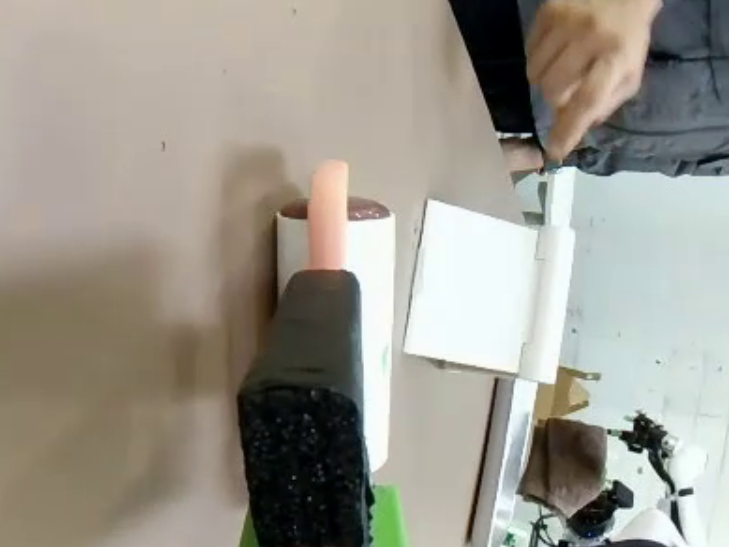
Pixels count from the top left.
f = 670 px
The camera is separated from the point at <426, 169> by 43.7 cm.
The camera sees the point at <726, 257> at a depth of 370.7 cm.
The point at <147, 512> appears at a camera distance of 19.3 cm.
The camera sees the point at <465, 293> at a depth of 44.3 cm.
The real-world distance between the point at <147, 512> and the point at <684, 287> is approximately 406.8 cm.
